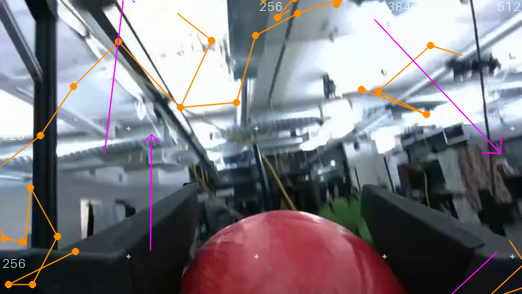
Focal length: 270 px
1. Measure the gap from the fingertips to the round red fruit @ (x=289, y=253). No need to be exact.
approximately 38mm
